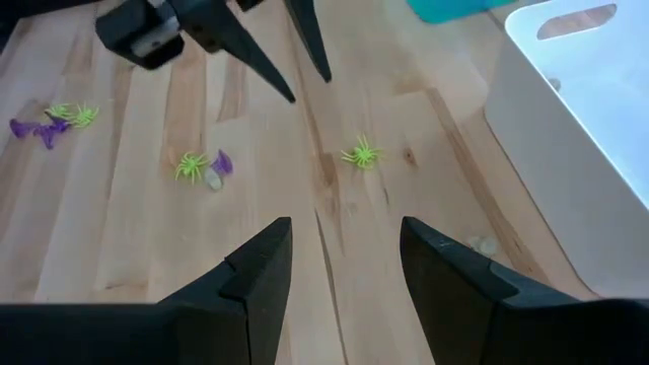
- Distance from the surface at (395, 164) to the surface at (79, 257), in cm?
- about 26.2 cm
- Guess how far the surface at (79, 257) is from the lens. I need it in cm.
- about 25.7 cm
- I'm wondering how far the surface at (469, 27) is from the surface at (336, 23). I need it in cm.
- about 14.1 cm
- How far does the surface at (395, 164) lie from the point of view of this shot, in cm?
- about 26.6 cm
- What depth would a depth sensor at the camera report for the surface at (336, 23), in cm?
- about 36.9 cm
- What's the range from the camera to the surface at (322, 286), in cm?
- about 22.4 cm
- distance from camera to the surface at (427, 27), in cm?
- about 34.6 cm
- In this picture, how far from the camera is the surface at (198, 124), in cm?
- about 31.6 cm
